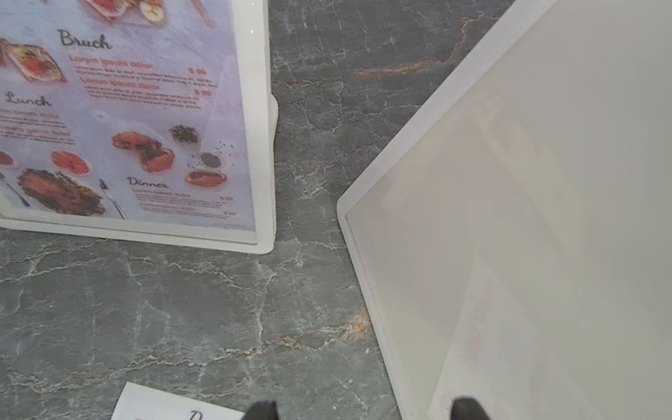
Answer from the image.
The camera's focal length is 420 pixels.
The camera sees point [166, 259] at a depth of 26.4 centimetres.
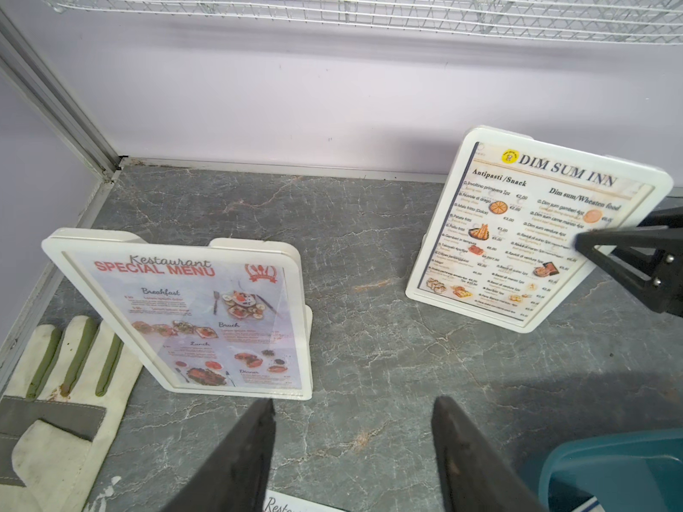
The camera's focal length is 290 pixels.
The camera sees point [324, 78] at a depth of 40.8 centimetres.
